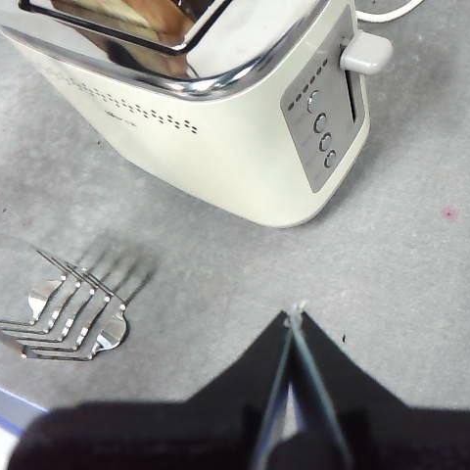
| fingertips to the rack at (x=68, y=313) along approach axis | 9.0in. |
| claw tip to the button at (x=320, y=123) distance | 7.5in. |
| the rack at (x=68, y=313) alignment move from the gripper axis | Left 8.2in; down 5.5in. |
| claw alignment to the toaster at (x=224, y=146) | Left 1.8in; up 1.0in. |
